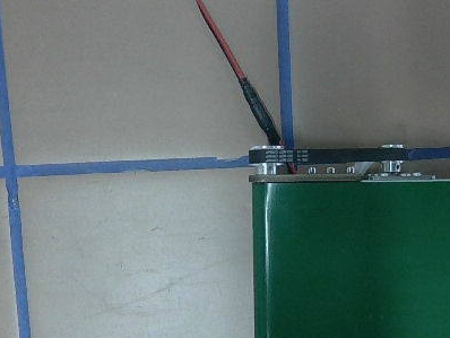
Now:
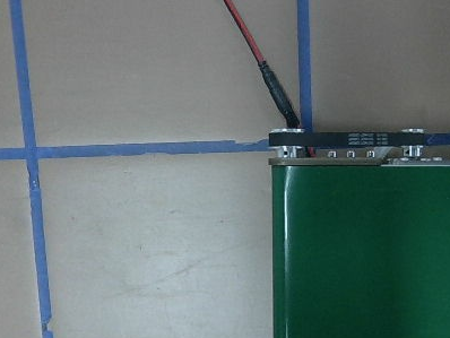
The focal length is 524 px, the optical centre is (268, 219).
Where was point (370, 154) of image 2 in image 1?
[350, 170]
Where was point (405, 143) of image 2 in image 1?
[385, 158]
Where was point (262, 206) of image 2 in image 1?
[244, 222]
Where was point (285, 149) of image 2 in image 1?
[265, 166]
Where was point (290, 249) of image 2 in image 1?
[271, 266]
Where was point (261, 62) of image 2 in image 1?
[242, 79]
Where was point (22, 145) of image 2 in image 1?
[0, 163]
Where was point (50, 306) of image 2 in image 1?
[29, 327]
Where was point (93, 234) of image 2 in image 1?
[73, 252]
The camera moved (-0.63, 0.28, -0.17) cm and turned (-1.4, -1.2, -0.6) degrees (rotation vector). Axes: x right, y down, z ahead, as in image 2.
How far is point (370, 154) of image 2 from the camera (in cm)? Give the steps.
Match in image 1: (350, 170)
Lens distortion: small
Corrected for the turn = (350, 170) rotated by (1.4, 1.2, 0.6) degrees = (362, 158)
Parallax in x = 362 − 370 = -8 px, too small to triangulate
Estimated depth ≈ 38.6 cm
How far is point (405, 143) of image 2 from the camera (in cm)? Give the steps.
Match in image 1: (385, 158)
Lens distortion: small
Corrected for the turn = (385, 158) rotated by (1.4, 1.2, 0.6) degrees = (398, 146)
Parallax in x = 398 − 405 = -7 px, too small to triangulate
Estimated depth ≈ 40.4 cm
